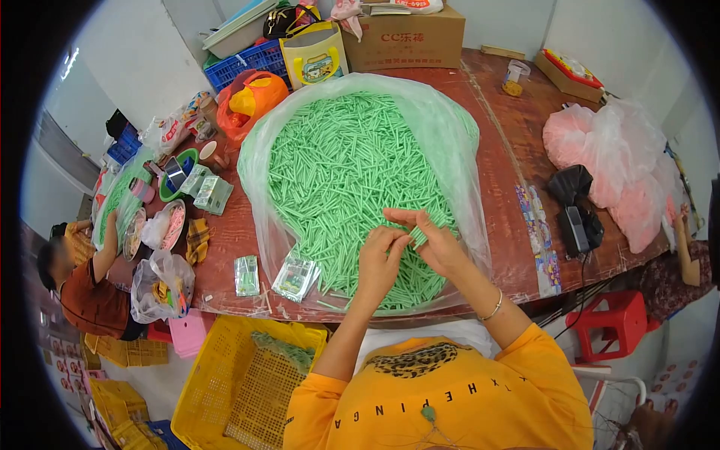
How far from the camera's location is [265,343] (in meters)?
0.802

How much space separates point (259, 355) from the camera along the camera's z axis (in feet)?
2.709

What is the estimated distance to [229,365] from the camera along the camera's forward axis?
647mm

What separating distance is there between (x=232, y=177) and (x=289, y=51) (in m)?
0.463

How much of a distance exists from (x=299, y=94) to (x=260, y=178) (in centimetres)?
23.2

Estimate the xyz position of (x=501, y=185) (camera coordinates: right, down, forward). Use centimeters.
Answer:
(35.3, -13.6, 57.7)

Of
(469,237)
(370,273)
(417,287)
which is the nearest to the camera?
(370,273)

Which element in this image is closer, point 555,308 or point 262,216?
point 262,216

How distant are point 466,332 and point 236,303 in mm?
617

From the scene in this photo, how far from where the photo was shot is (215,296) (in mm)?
516

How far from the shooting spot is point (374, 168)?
1.598 feet

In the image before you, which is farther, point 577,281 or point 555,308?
point 555,308

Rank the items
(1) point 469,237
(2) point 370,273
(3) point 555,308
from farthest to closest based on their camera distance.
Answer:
(3) point 555,308 → (1) point 469,237 → (2) point 370,273

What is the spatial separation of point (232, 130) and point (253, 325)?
0.756m

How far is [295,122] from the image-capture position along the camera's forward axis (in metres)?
0.514

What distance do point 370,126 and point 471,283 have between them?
0.431 m

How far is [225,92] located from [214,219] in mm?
446

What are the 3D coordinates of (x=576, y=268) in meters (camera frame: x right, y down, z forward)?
(0.585, 0.103, 0.483)

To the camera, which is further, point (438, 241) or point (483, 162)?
point (483, 162)

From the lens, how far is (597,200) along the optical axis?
50.8 centimetres

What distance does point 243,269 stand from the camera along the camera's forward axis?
51.6 cm

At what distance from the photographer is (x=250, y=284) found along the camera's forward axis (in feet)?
1.658

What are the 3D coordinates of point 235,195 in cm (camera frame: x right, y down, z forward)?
(-45.1, -12.1, 63.3)
